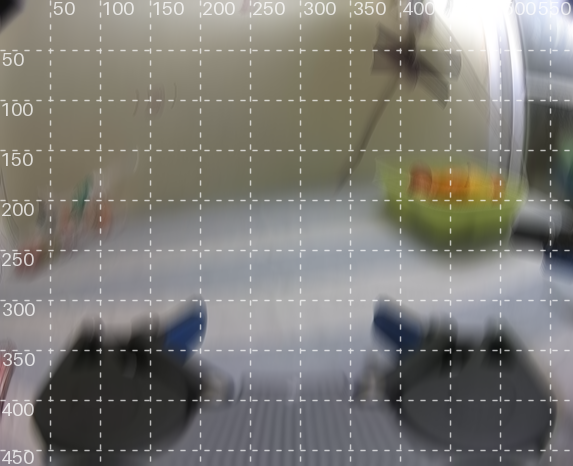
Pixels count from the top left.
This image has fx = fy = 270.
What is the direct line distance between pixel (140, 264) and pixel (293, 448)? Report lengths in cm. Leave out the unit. 29.8
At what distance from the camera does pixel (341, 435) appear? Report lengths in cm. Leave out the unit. 4.5
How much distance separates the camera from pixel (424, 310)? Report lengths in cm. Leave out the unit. 17.4
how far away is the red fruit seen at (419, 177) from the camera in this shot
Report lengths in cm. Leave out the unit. 31.2
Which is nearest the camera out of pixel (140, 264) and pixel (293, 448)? pixel (293, 448)
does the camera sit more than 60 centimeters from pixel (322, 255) no
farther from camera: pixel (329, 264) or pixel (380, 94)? pixel (380, 94)
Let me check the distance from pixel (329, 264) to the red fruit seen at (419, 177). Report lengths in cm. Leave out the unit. 18.2
